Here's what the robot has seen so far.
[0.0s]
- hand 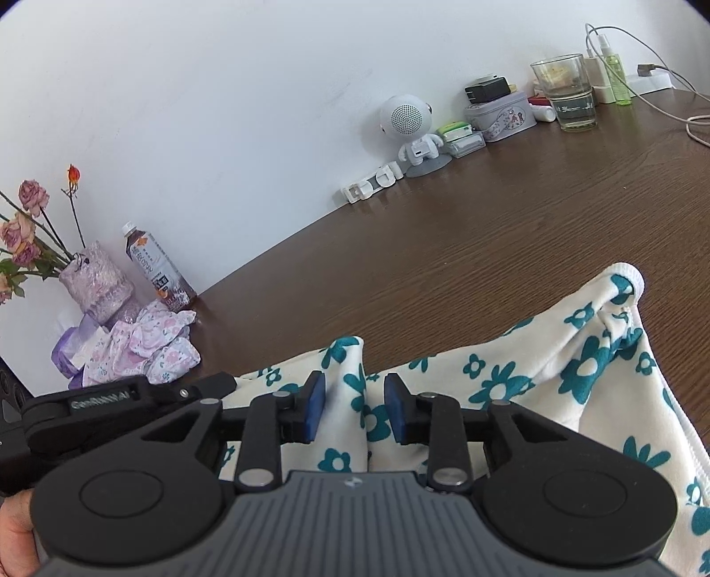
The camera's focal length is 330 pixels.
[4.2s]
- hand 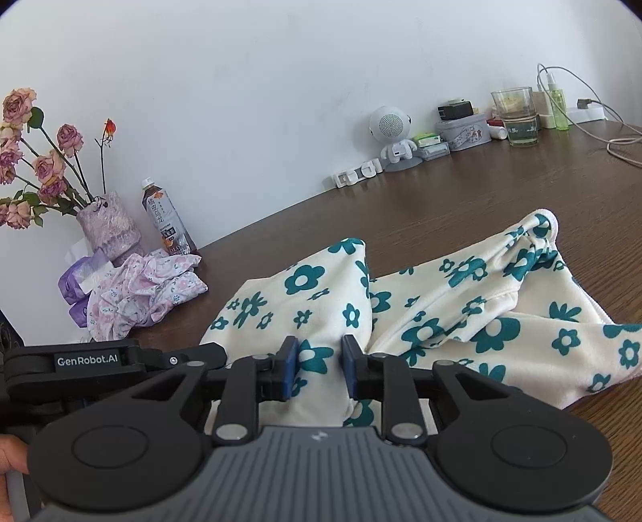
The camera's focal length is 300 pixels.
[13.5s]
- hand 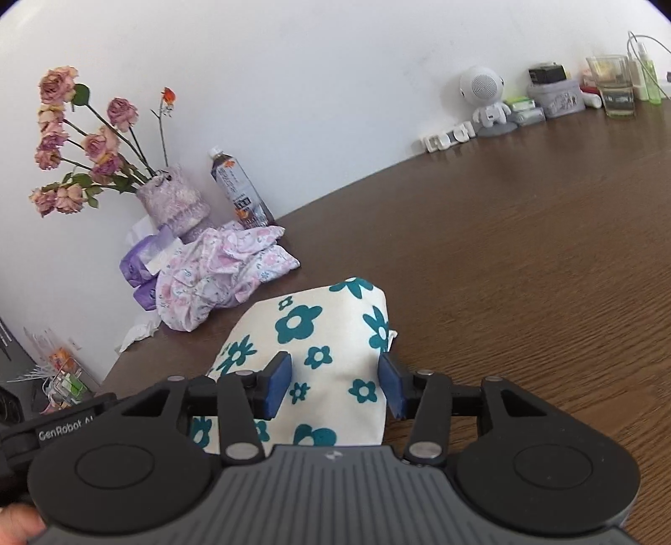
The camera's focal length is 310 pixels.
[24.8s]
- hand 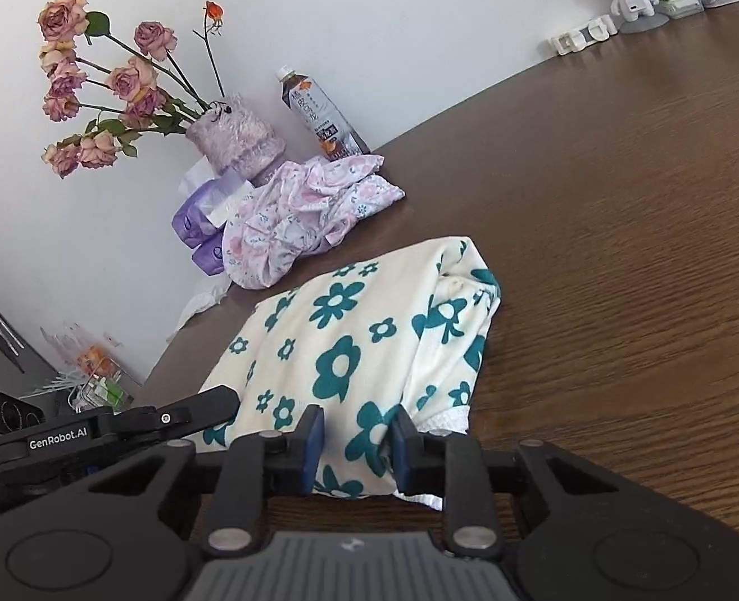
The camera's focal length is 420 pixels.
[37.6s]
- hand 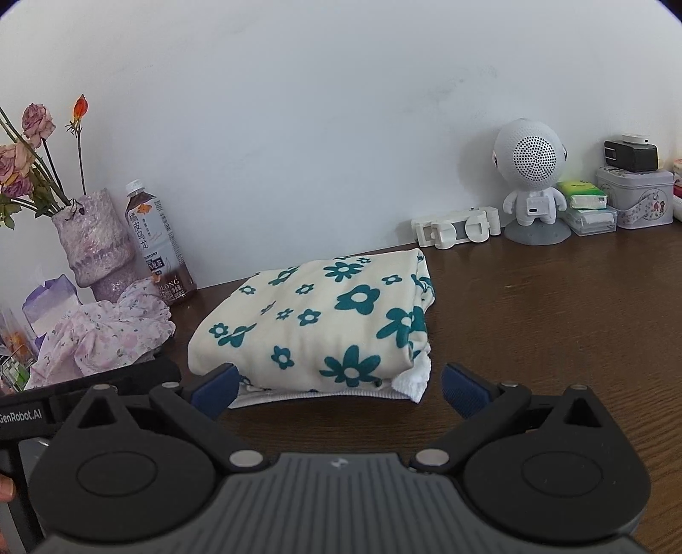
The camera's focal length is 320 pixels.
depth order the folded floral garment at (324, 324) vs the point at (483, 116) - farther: The point at (483, 116)
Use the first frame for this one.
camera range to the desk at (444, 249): 28.9 centimeters
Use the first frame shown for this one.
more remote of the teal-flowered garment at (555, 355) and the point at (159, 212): The point at (159, 212)
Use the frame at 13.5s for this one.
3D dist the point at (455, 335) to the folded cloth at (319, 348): 10.3 centimeters
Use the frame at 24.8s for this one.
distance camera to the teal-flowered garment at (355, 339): 16.3 centimeters
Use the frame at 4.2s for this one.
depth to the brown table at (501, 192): 31.1 centimeters
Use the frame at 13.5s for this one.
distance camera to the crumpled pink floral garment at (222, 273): 40.3 centimeters
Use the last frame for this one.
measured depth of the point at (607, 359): 14.5 centimeters
